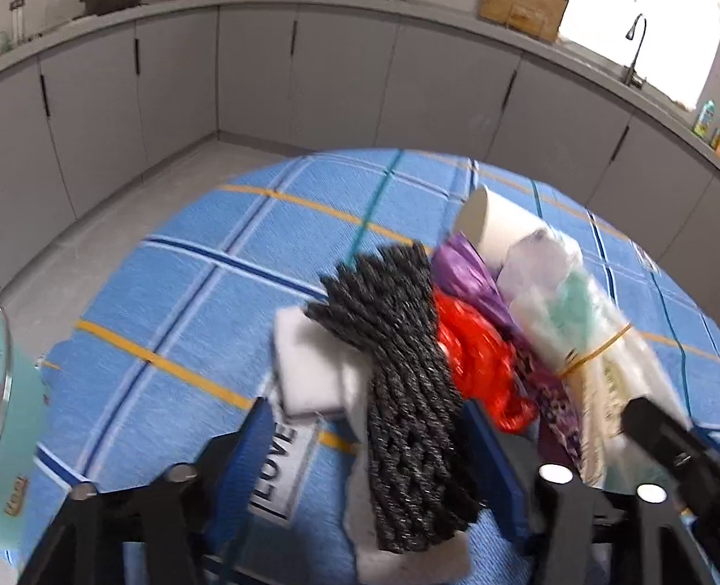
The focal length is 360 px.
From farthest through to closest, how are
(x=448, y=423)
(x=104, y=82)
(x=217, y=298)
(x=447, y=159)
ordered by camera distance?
(x=104, y=82) → (x=447, y=159) → (x=217, y=298) → (x=448, y=423)

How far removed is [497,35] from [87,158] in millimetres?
1446

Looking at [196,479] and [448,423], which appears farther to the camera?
[448,423]

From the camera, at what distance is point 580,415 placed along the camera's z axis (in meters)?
0.116

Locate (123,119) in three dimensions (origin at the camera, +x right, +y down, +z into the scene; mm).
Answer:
(-882, -660, 1010)

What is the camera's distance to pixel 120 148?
1.062 meters

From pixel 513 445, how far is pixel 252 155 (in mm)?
1719

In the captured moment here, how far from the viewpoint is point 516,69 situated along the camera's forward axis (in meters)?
0.939

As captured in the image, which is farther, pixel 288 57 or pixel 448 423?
pixel 288 57

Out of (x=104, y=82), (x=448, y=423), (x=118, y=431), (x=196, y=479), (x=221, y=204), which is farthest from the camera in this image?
(x=104, y=82)

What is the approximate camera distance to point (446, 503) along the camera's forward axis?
92mm

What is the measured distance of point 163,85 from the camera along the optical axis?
1107 mm

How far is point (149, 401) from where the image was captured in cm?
14.7

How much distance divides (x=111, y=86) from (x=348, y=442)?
1.385 m

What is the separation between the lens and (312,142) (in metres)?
1.456

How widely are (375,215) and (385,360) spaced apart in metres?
0.174

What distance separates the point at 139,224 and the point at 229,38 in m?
0.895

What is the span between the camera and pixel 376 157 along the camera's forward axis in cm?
34.2

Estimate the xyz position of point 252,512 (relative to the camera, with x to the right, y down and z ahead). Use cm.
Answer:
(-4.7, 9.3, 12.6)

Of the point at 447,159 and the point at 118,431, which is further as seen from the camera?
the point at 447,159

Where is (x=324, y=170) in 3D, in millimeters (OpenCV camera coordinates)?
(-32, -109, 306)

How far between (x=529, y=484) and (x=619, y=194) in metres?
1.401

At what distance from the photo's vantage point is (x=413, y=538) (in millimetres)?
88
